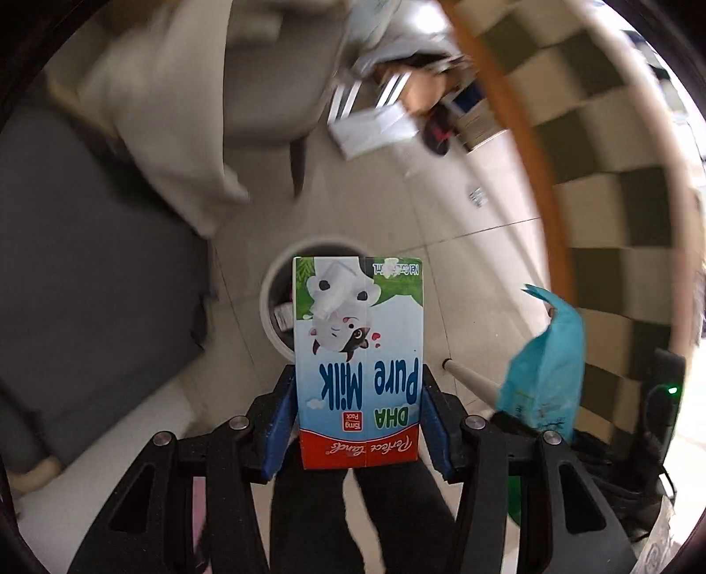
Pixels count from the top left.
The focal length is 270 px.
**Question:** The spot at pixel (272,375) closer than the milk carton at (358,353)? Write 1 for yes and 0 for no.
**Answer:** 0

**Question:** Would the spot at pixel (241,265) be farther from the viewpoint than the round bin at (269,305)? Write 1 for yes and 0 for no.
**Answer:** 1

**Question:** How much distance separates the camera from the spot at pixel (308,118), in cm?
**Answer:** ~30.2 cm

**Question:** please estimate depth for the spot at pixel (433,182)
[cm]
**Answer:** ~77.3 cm

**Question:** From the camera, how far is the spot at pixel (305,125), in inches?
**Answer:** ~12.1 in

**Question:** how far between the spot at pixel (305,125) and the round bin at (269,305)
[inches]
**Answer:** ~12.2 in

